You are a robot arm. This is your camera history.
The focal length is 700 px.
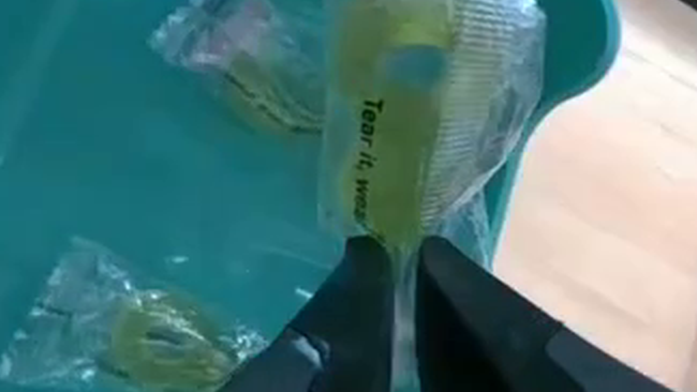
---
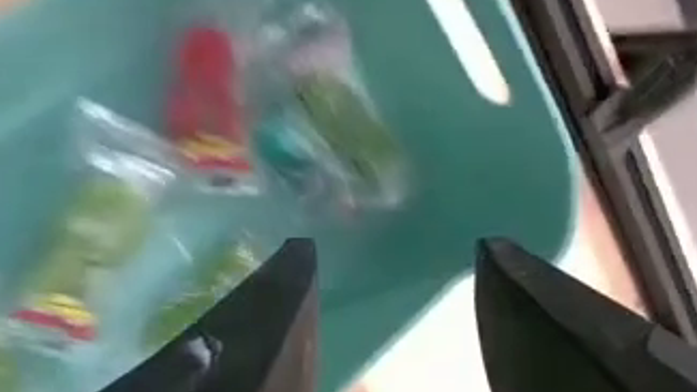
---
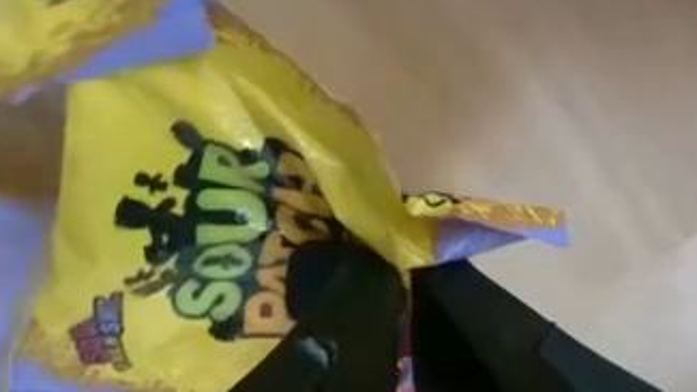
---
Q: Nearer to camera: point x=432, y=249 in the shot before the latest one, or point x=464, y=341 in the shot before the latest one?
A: Point x=432, y=249 in the shot before the latest one is nearer the lens.
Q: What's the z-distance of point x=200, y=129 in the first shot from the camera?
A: I'd say 0.199 m.
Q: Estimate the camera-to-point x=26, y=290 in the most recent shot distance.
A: Maybe 0.123 m.
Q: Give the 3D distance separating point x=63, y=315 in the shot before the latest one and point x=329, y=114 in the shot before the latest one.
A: 0.110 m
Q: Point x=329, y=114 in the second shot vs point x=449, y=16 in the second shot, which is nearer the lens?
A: It looks like point x=449, y=16 in the second shot is nearer.
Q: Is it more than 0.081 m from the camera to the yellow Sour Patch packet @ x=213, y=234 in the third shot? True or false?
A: True.
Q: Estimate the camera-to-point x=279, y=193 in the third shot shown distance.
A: Depth: 0.108 m.
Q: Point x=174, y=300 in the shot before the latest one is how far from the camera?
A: 0.236 m.
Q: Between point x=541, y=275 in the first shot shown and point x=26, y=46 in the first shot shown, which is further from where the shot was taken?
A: Point x=541, y=275 in the first shot shown is deeper.
